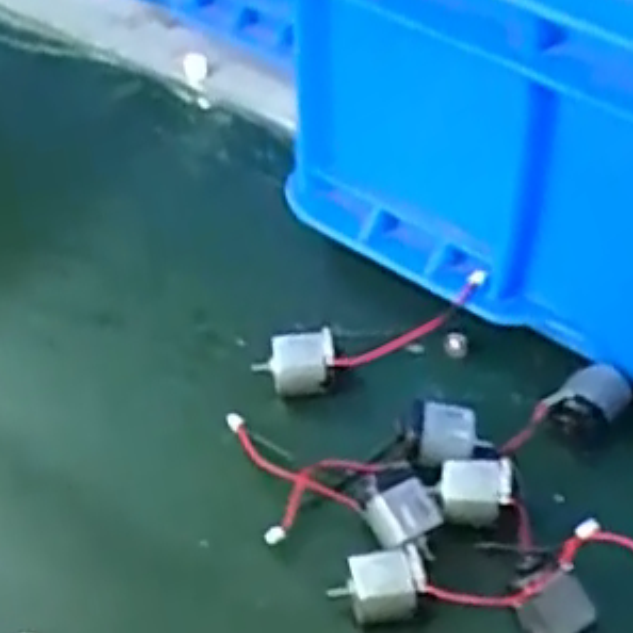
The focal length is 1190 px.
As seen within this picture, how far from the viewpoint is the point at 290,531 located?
35.5 cm

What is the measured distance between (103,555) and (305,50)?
0.171 metres

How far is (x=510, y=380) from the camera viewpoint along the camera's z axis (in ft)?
1.284

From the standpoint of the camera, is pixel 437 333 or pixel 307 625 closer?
pixel 307 625

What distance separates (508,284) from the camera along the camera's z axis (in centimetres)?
38.2

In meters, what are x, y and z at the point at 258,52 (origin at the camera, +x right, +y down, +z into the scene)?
(-0.024, -0.108, 0.500)

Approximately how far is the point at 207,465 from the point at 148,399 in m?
0.038

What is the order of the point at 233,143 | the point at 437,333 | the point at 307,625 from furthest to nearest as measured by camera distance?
the point at 233,143 → the point at 437,333 → the point at 307,625

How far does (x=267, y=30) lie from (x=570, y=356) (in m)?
0.198

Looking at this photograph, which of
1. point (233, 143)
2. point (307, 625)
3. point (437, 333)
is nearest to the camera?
point (307, 625)

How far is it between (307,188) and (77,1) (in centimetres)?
19.5

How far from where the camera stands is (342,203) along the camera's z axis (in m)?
0.420

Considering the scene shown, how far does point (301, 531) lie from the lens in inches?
14.02

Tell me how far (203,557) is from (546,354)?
0.423 feet

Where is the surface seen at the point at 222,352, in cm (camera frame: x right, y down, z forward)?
(-3.2, 1.2, 40.6)

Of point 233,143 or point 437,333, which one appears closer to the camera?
point 437,333

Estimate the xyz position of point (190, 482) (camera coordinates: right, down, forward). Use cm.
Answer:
(-4.0, 5.3, 37.3)

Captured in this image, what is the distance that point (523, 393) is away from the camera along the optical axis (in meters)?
0.390

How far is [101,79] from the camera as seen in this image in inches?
20.00

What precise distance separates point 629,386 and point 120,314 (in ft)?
0.590

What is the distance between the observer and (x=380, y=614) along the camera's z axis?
0.330 meters

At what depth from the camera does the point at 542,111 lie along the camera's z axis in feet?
1.113
